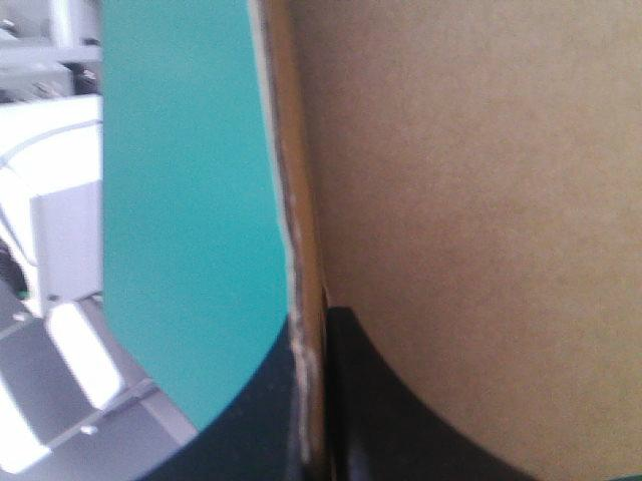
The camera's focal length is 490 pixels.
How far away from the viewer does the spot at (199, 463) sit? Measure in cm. Somewhere near 6.1 cm.
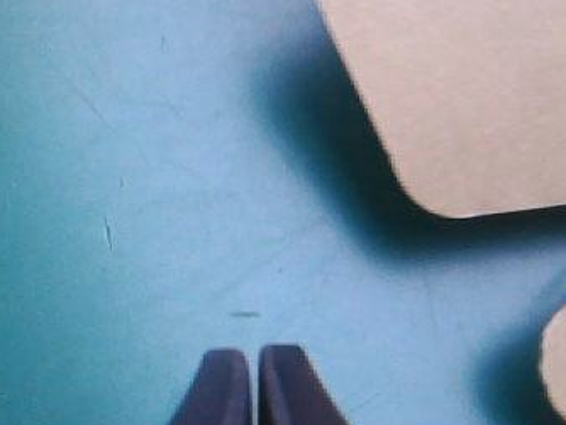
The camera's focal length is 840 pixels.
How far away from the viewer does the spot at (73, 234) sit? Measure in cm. Somewhere near 26.8 cm.
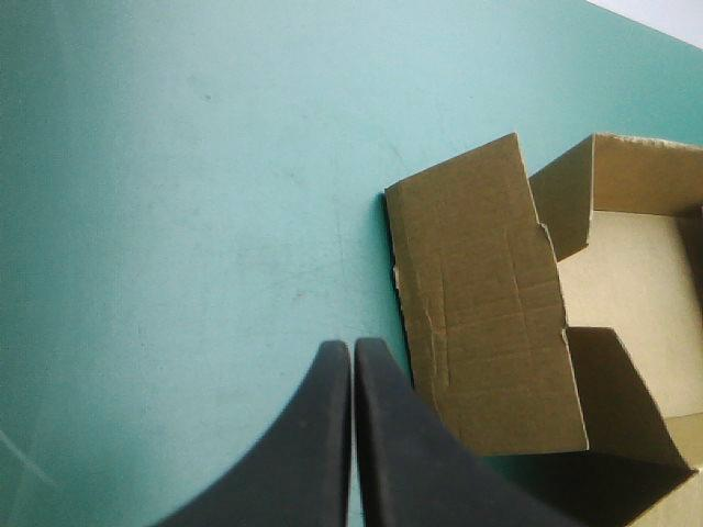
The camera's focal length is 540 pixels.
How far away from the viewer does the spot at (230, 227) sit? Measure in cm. Somewhere near 33.5 cm.
